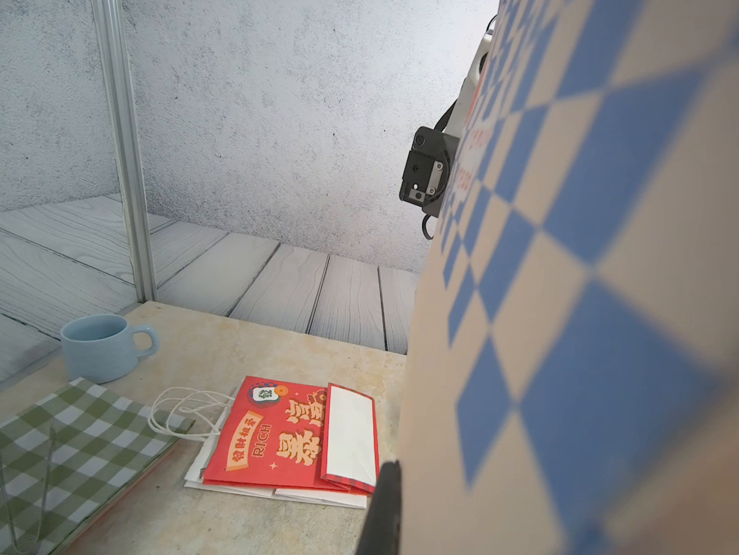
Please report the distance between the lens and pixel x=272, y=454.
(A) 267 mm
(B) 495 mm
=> (B)
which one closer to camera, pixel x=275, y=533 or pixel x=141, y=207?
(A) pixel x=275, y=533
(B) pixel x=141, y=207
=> (A)
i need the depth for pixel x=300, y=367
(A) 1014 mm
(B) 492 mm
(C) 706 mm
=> (C)
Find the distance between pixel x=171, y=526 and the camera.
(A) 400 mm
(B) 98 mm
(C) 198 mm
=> (A)
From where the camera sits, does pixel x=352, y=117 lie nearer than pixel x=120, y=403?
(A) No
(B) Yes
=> (A)
